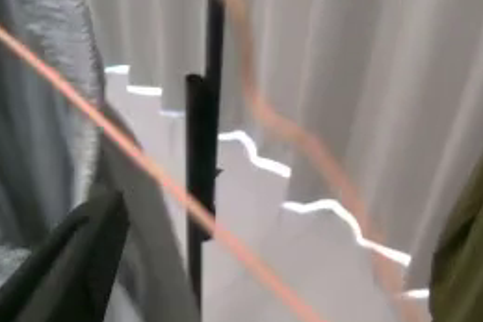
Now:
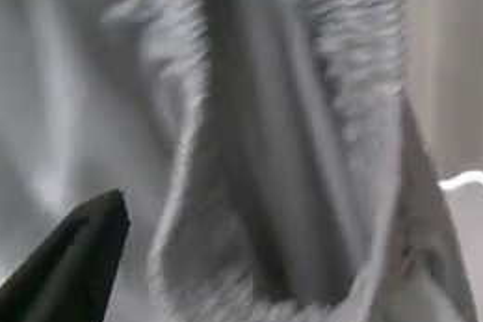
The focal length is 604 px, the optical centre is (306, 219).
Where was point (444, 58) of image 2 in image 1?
[317, 88]
